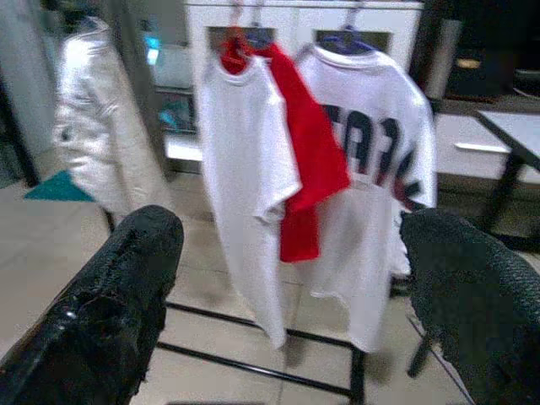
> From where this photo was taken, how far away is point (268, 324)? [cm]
approximately 70.7 centimetres
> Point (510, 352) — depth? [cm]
approximately 6.3 centimetres
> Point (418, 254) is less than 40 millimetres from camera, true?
nope
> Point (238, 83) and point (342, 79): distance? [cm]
approximately 16.7 centimetres
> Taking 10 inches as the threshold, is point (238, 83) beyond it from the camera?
yep
